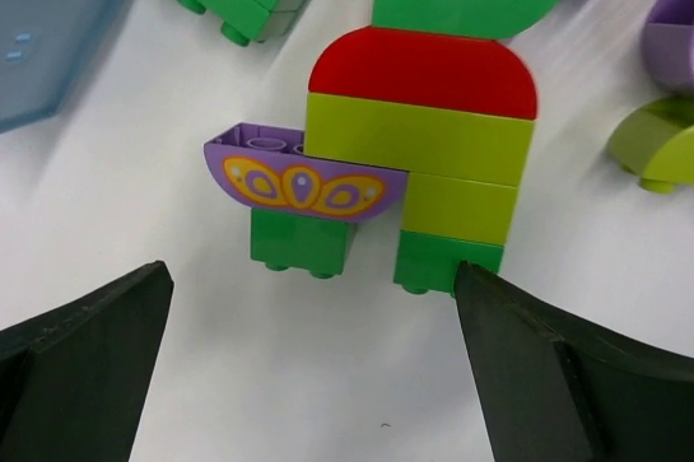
Operator: Which side of the purple lego located at column 259, row 166 would I tap, right or left as seen in the image, to move it farther from the green brick located at column 428, row 259?
Robot: right
Operator: Sweeping your gaze from the left side of the picture, which of the purple lego located at column 259, row 166 or the green brick located at column 428, row 259 would you notice later?
Robot: the green brick
